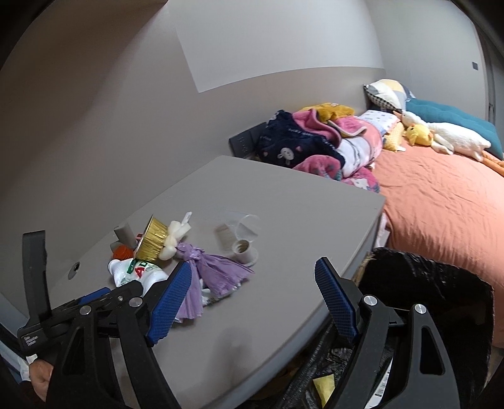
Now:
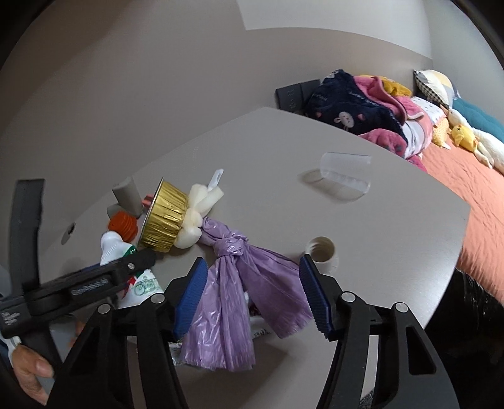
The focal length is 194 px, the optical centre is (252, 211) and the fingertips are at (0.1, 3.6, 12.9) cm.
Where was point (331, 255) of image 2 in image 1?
[246, 248]
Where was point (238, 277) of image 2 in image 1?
[196, 270]
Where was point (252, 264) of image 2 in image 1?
[205, 263]
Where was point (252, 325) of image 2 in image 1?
[204, 295]
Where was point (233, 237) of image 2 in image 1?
[193, 250]
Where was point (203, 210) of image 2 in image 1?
[178, 237]
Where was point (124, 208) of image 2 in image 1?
[123, 243]
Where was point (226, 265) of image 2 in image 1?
[189, 265]
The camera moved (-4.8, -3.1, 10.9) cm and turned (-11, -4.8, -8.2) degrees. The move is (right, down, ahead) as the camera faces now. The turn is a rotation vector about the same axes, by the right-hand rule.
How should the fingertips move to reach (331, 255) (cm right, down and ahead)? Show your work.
Same point in image 1: (246, 248)
Lens distortion: too large to triangulate
Depth: about 13.5 cm
Right of the camera: about 5.9 cm
Down from the camera: about 3.3 cm
Offset = (right, down, depth) - fingertips = (5.9, 3.3, 13.5) - (0.1, 3.6, 12.9) = (5.8, -0.3, 0.6) cm
Between the fingers? no
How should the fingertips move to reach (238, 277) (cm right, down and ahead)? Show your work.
Same point in image 1: (196, 270)
Lens distortion: small
With the camera's turn undone = (196, 270) rotated by (11, 4.8, 8.2) degrees = (210, 224)
Shift in y = 224 - 277 = -53 px
Pixels from centre = 224 - 211 = 13 px
Depth = (focal length * move down - pixels from centre * move ahead) / shift = (194 * (-3.1) - 13 * 10.9) / (-53) = (-601.4 - 141.7) / (-53) = -743.1 / (-53) = 14.0 cm
Right of the camera: about -1.1 cm
Down from the camera: about 5.0 cm
Offset = (right, down, depth) - fingertips = (-1.1, 5.0, 14.0) - (0.1, 3.6, 12.9) = (-1.2, 1.4, 1.1) cm
Between the fingers? maybe
